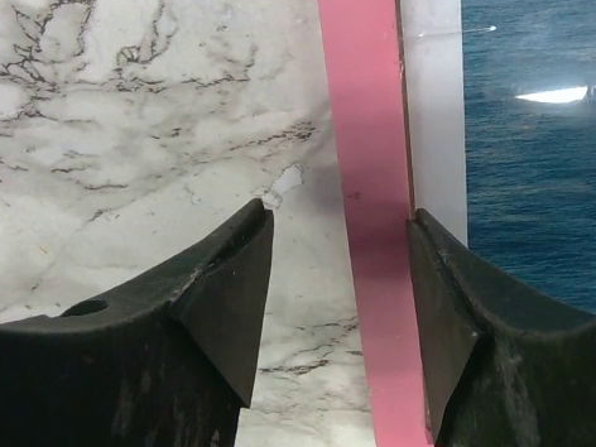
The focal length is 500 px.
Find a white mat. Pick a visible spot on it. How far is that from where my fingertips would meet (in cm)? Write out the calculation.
Where the fingertips would meet: at (338, 222), depth ≈ 14.9 cm
White mat: at (436, 41), depth ≈ 13.9 cm
Ahead = object depth − fingertip depth = 13.9 − 14.9 = -1.0 cm
Right of the fingertips ≈ 2.8 cm
Down from the fingertips ≈ -5.2 cm
Total distance = √(ahead² + right² + down²) = √((-1.0)² + 2.8² + (-5.2)²) = 6.0 cm
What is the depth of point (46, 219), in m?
0.193
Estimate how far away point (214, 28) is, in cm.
15.6
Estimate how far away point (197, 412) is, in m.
0.084
